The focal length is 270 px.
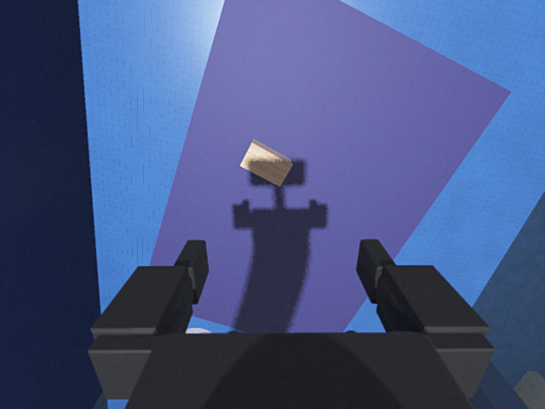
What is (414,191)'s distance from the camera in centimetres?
42.7

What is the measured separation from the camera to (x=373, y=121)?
38.4cm

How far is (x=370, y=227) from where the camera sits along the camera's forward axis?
0.451m

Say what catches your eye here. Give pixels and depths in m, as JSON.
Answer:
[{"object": "block", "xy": [266, 163], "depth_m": 0.372}]

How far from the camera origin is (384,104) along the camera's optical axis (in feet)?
1.232

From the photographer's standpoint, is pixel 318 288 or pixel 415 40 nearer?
pixel 415 40

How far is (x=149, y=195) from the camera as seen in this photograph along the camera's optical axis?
1.395 ft

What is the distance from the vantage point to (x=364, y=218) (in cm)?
44.5

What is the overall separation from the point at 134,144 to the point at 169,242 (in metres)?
0.168

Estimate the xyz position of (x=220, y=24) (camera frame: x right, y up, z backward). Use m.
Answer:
(-0.064, 0.225, -0.336)

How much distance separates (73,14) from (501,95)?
2.957 ft

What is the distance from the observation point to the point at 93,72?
1.167 feet

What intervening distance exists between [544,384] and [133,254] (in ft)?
8.858

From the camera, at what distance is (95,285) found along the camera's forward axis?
3.201 ft

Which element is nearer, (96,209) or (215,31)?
(215,31)

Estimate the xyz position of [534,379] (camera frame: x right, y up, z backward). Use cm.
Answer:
(179.0, -119.6, -184.2)

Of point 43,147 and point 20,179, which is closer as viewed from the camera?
point 20,179

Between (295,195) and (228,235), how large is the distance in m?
0.132
